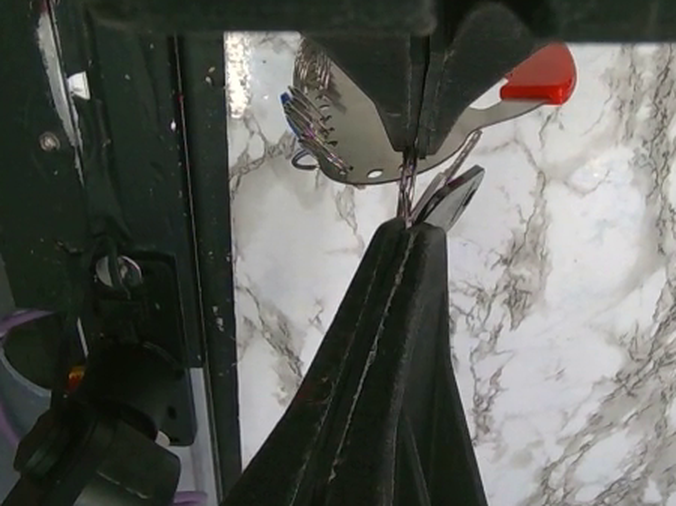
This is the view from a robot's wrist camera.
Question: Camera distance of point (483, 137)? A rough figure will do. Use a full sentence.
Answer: The depth of point (483, 137) is 14 inches.

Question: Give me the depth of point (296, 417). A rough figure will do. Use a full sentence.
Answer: The range from the camera to point (296, 417) is 4 inches.

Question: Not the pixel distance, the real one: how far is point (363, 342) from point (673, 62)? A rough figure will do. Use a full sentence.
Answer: The direct distance between point (363, 342) and point (673, 62) works out to 12 inches.

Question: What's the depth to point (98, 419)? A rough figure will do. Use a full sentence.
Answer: Seen from the camera, point (98, 419) lies at a depth of 14 inches.

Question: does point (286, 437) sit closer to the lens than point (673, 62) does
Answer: yep

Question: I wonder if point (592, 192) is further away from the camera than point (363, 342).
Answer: yep

